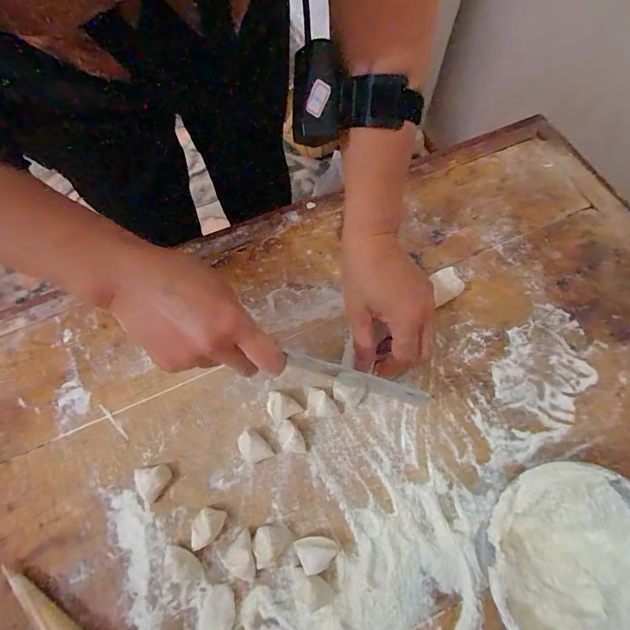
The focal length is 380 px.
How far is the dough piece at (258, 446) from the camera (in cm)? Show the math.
Opposite edges: (246, 429), (260, 462)
Physical span ≈ 3.2 cm
Span in the image = √((260 − 246)² + (462 − 429)²) = 36 px
Depth = focal length × physical span ÷ span in the image = 380 × 3.2 ÷ 36 = 33.8 cm
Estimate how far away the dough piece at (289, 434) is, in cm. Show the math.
Opposite edges: (284, 420), (300, 454)
Physical span ≈ 3.4 cm
Span in the image = √((300 − 284)² + (454 − 420)²) = 38 px
Depth = focal length × physical span ÷ span in the image = 380 × 3.4 ÷ 38 = 34.0 cm
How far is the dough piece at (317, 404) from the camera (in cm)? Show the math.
Opposite edges: (317, 388), (317, 417)
Physical span ≈ 2.7 cm
Span in the image = 417 − 388 = 29 px
Depth = focal length × physical span ÷ span in the image = 380 × 2.7 ÷ 29 = 35.4 cm
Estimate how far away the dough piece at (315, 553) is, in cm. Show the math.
Opposite edges: (293, 547), (338, 547)
Physical span ≈ 3.7 cm
Span in the image = 338 − 293 = 45 px
Depth = focal length × physical span ÷ span in the image = 380 × 3.7 ÷ 45 = 31.2 cm
